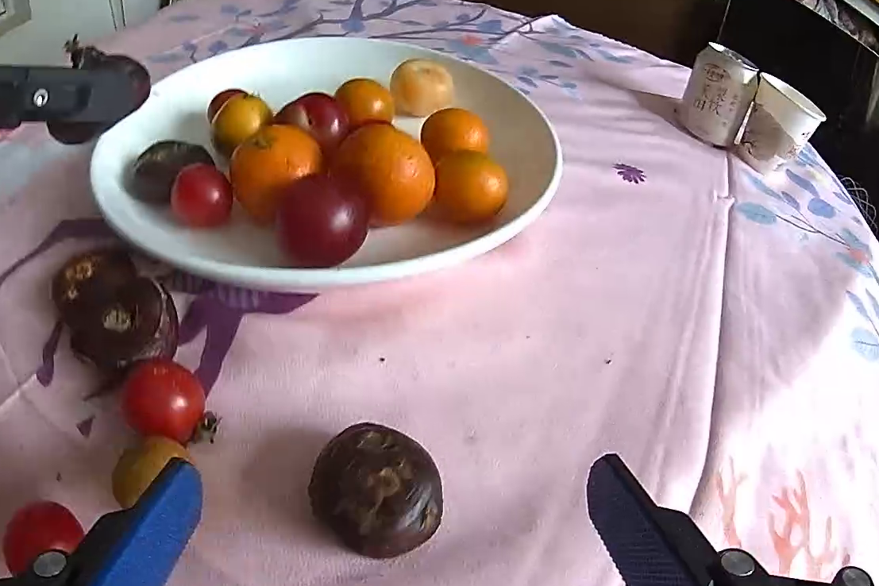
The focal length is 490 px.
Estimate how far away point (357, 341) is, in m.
0.191
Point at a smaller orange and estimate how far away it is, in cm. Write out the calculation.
Pixel: (470, 183)
Edge pixels: (436, 186), (507, 186)
Size in pixels = 507 - 436 = 71 px
Physical size ≈ 3.2 cm
Depth = focal length * physical size / size in pixels = 490 * 3.2 / 71 = 22.1 cm
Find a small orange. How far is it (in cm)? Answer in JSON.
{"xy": [280, 154], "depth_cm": 19.8}
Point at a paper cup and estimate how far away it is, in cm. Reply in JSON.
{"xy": [779, 125], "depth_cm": 30.4}
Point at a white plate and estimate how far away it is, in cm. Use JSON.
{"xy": [240, 240], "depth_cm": 21.2}
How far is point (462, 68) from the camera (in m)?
0.303
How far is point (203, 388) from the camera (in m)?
0.172
